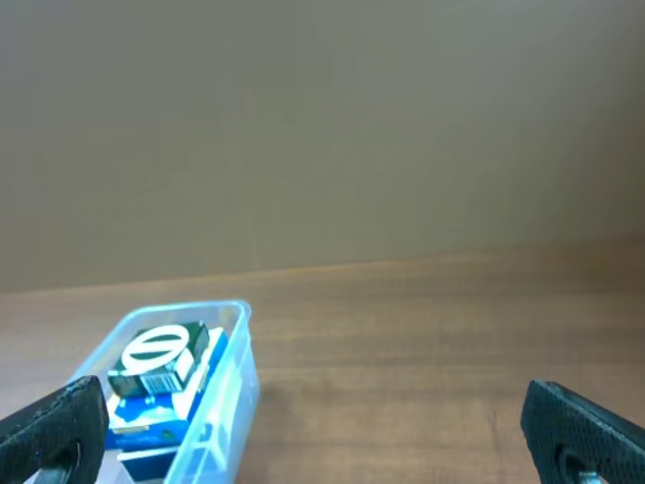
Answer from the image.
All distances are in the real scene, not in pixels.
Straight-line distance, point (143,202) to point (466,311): 0.487 m.
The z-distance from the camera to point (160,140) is 0.613 m.
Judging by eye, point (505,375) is 0.413 m from the camera.
